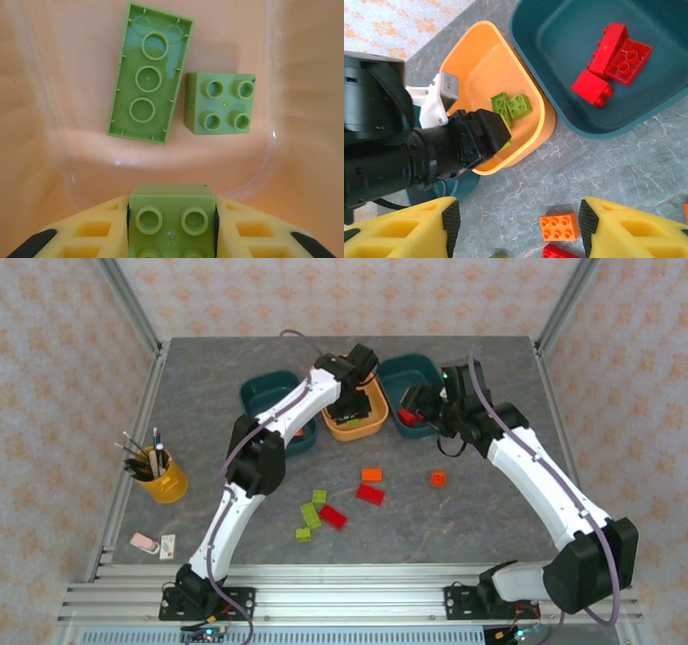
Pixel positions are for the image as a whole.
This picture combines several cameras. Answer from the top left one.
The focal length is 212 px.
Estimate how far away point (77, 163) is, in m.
0.123
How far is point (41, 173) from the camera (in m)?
0.112
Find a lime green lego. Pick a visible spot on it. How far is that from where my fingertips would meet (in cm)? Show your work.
Where the fingertips would meet: pixel (172, 207), depth ~ 9.4 cm
Lime green lego: pixel (172, 215), depth ~ 7.4 cm
Forward = object depth - fingertip depth = 7.4 - 9.4 = -2.0 cm
Right of the fingertips ~ 0.0 cm
Down from the fingertips ~ -0.5 cm
Total distance = sqrt(forward**2 + right**2 + down**2) = sqrt((-2.0)**2 + 0.0**2 + (-0.5)**2) = 2.1 cm
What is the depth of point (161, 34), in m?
0.099
